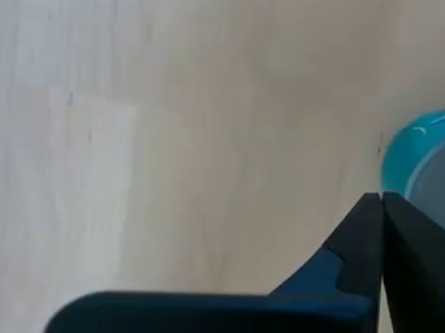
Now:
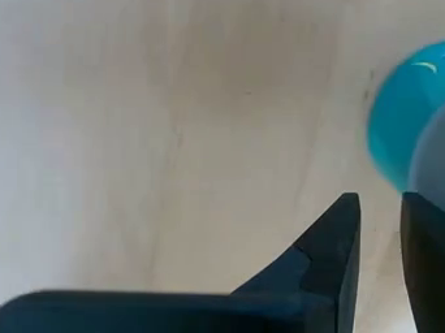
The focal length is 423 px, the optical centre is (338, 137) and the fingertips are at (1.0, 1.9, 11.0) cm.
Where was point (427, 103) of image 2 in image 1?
[415, 155]
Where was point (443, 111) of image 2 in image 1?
[425, 161]
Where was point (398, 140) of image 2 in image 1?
[397, 182]
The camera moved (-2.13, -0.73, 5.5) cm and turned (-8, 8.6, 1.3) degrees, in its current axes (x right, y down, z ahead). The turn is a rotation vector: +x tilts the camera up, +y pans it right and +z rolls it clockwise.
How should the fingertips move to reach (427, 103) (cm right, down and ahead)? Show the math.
Same point in image 1: (415, 155)
Lens distortion: small
Corrected for the turn = (415, 155) rotated by (8, -8.6, -1.3) degrees = (350, 95)
Shift in x = 350 − 427 = -77 px
Pixels from centre = 350 − 338 = 12 px
Depth = (focal length × move right − pixels from centre × move ahead) ÷ shift = (423 × (-2.13) − 12 × 5.5) ÷ (-77) = (-900.99 − 66) ÷ (-77) = -966.99 ÷ (-77) = 12.6 cm
Right of the camera = (x − centre x) × depth ÷ focal length = (427 − 338) × 12.6 ÷ 423 = 2.7 cm
Down from the camera = (y − centre y) × depth ÷ focal length = (103 − 137) × 12.6 ÷ 423 = -1.0 cm
Offset = (right, down, depth) − fingertips = (2.7, -1.0, 12.6) − (1.0, 1.9, 11.0) = (1.7, -2.9, 1.6) cm
If I closed now, would that point be between the fingertips? no
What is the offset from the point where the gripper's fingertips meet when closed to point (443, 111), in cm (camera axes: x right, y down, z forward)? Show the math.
Same point in image 1: (425, 161)
Lens distortion: small
Corrected for the turn = (425, 161) rotated by (8, -8.6, -1.3) degrees = (360, 101)
Shift in x = 360 − 443 = -83 px
Pixels from centre = 360 − 338 = 22 px
Depth = (focal length × move right − pixels from centre × move ahead) ÷ shift = (423 × (-2.13) − 22 × 5.5) ÷ (-83) = (-900.99 − 121) ÷ (-83) = -1021.99 ÷ (-83) = 12.3 cm
Right of the camera = (x − centre x) × depth ÷ focal length = (443 − 338) × 12.3 ÷ 423 = 3.1 cm
Down from the camera = (y − centre y) × depth ÷ focal length = (111 − 137) × 12.3 ÷ 423 = -0.8 cm
Offset = (right, down, depth) − fingertips = (3.1, -0.8, 12.3) − (1.0, 1.9, 11.0) = (2.1, -2.7, 1.3) cm
If I closed now, would that point be between the fingertips? no
